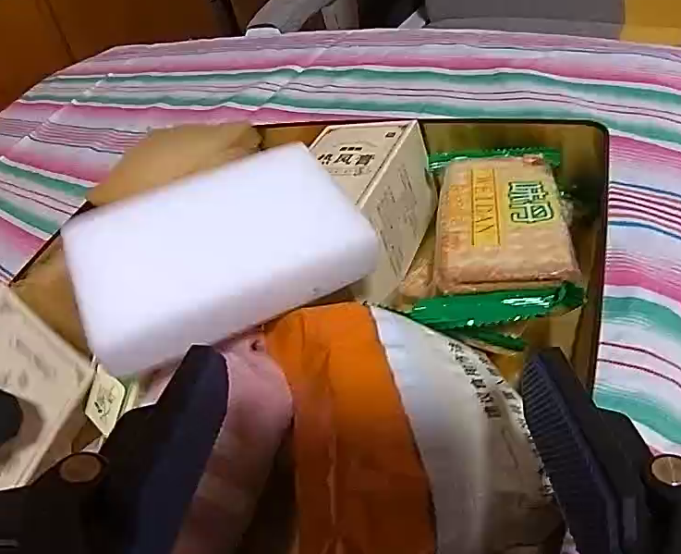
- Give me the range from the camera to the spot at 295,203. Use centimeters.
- Close to 19.1 centimeters.
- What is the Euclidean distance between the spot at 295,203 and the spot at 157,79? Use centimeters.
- Best guess: 47.2 centimeters.
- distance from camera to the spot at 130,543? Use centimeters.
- It's 7.1 centimeters away.
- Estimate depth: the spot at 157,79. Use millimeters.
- 580 millimeters or so.
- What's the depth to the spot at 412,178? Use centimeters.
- Around 25.2 centimeters.
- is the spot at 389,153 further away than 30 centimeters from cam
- no
